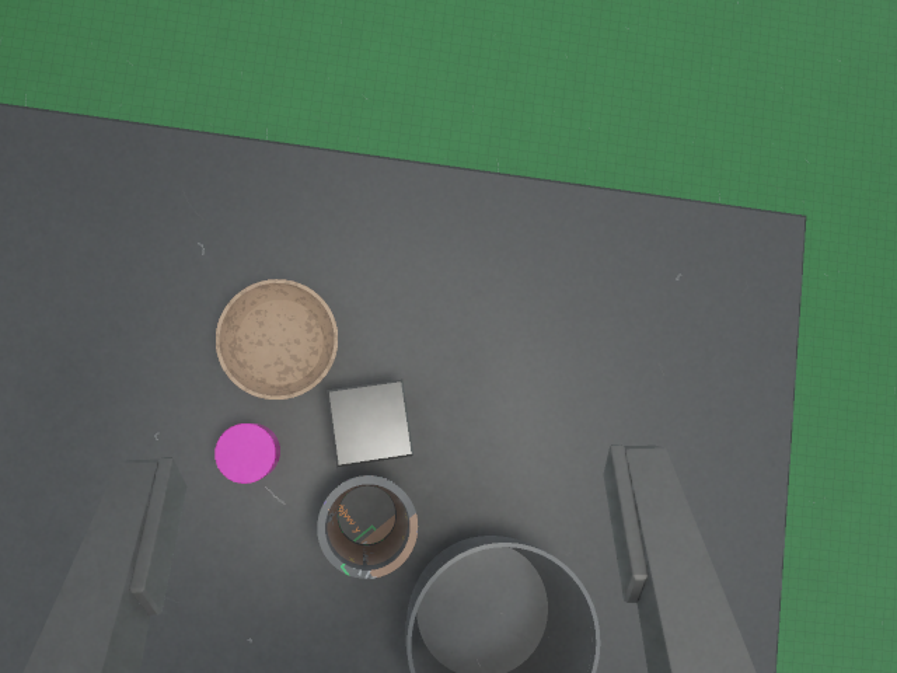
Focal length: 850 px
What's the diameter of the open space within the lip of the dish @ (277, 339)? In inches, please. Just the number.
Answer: 2.3
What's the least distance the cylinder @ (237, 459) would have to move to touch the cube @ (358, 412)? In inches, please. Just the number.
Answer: 1.2
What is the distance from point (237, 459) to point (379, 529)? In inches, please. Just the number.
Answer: 3.3
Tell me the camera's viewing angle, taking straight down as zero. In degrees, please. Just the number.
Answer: 8
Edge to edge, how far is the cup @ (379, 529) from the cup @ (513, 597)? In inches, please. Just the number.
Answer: 0.5
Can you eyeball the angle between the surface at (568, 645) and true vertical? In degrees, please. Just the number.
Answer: 6
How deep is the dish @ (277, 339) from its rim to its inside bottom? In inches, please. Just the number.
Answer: 0.6
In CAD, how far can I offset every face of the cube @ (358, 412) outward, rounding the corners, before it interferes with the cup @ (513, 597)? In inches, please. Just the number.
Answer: 1.9
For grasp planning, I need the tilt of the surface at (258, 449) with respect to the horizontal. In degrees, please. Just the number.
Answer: 0
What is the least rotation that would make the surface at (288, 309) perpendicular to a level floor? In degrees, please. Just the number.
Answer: 89
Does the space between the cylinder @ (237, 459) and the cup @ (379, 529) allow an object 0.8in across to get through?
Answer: yes
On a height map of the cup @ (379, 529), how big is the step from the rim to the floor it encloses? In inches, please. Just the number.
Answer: 2.1
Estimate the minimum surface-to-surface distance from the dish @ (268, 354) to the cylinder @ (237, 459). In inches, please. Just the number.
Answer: 0.5
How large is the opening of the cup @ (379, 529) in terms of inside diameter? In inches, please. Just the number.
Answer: 1.6
